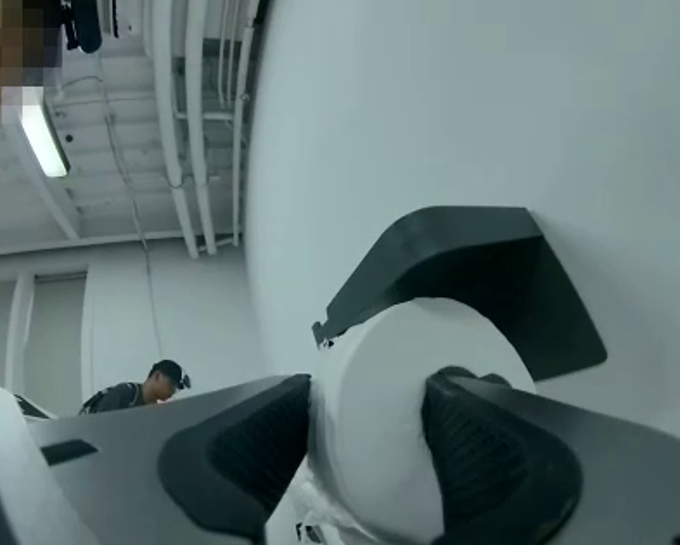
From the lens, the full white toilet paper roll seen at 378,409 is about 0.088 metres away.
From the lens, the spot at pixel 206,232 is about 1.985 metres away.
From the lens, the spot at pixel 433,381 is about 0.092 metres away.
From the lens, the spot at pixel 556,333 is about 0.118 metres away.
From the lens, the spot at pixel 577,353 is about 0.107 metres away.
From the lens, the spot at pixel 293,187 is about 0.582 metres away.
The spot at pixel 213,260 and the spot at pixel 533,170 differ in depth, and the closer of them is the spot at pixel 533,170.
